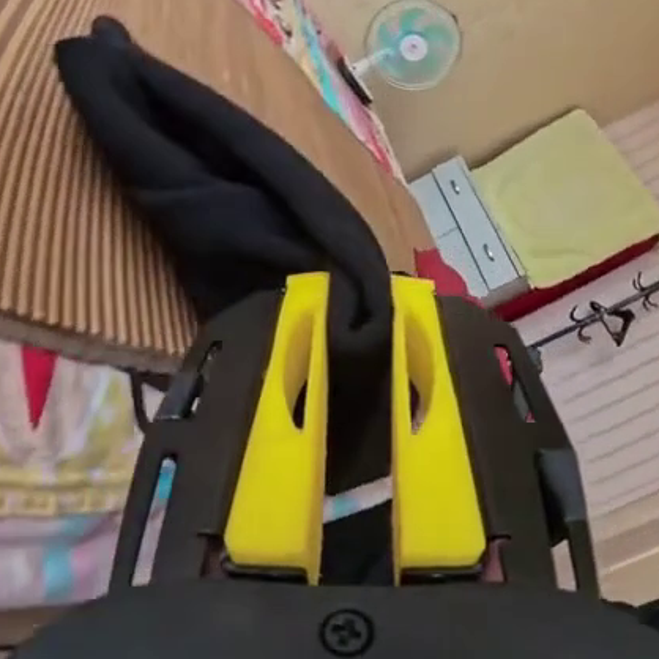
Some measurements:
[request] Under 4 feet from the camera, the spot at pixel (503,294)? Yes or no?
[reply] No
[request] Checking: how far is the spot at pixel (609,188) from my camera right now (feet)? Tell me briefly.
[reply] Its depth is about 8.2 feet.
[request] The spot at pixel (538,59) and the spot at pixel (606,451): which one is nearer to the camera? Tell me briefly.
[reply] The nearer one is the spot at pixel (538,59).
